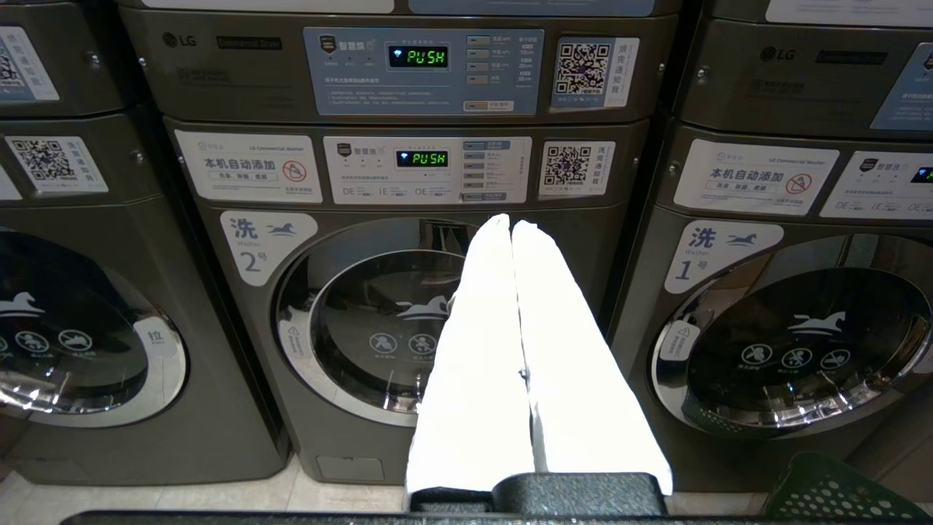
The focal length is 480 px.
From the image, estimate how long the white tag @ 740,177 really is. Probably 19.3 cm.
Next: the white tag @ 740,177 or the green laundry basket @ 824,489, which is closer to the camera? The white tag, it seems.
